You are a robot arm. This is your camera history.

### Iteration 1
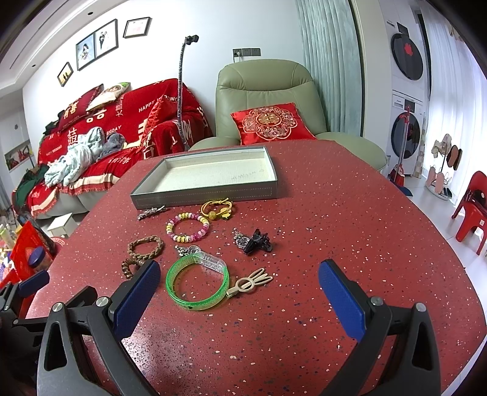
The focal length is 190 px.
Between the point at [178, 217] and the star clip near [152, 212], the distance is 66 mm.
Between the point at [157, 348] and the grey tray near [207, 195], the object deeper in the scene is the grey tray near [207, 195].
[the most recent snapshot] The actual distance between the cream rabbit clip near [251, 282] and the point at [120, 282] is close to 179 mm.
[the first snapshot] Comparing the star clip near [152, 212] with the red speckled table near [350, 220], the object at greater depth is the star clip.

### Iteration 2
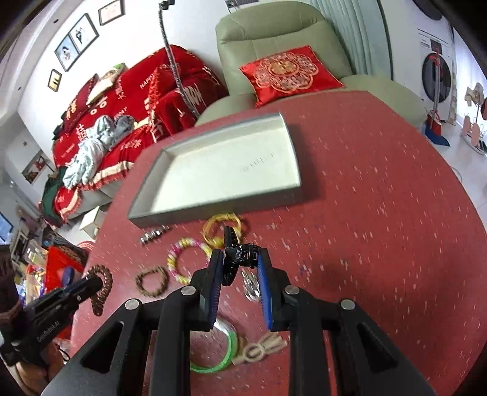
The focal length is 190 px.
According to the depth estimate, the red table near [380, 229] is 171 mm from the camera.
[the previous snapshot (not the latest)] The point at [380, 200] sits 295 mm from the camera.

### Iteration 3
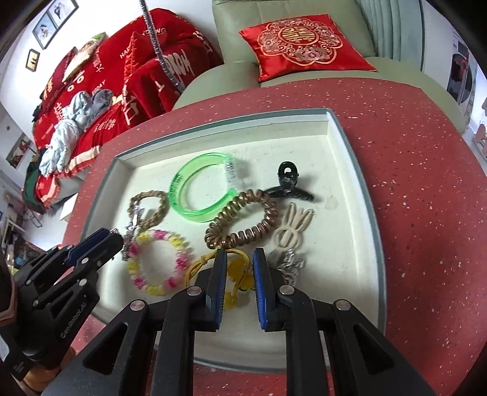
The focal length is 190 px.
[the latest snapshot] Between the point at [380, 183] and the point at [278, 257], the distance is 120 mm.
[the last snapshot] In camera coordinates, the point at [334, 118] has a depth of 144 mm.

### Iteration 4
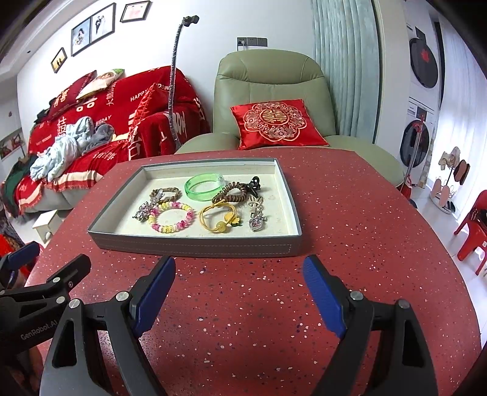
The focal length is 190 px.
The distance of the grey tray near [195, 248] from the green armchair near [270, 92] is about 1104 mm.
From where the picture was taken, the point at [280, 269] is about 201 mm away.
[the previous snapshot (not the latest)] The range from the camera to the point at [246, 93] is 273 mm.
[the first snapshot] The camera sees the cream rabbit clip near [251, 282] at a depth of 196 mm.

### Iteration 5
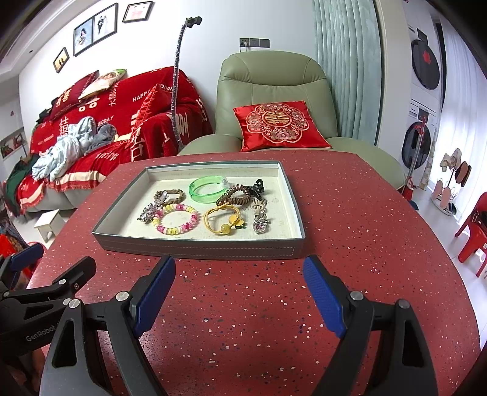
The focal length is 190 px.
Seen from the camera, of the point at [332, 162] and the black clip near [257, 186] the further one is the point at [332, 162].
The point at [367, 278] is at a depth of 178 mm.
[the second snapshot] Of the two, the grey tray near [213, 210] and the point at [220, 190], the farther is the point at [220, 190].
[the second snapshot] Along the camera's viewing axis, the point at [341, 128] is 300 mm out.
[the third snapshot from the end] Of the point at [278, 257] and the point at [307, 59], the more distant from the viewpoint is the point at [307, 59].
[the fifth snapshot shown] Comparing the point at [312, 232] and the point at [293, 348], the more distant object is the point at [312, 232].
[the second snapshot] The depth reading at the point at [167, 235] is 280 mm.
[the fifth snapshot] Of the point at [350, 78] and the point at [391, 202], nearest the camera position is the point at [391, 202].
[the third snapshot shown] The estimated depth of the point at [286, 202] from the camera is 153 mm.
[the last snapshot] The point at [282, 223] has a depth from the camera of 264 mm.
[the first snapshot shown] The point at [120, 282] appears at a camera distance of 206 mm.
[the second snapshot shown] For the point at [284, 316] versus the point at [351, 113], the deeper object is the point at [351, 113].
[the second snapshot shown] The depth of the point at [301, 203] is 233 mm.
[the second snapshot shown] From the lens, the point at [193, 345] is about 163 mm away.
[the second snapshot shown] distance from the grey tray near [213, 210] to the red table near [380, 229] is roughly 218 mm
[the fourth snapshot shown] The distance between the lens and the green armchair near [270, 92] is 972 mm.
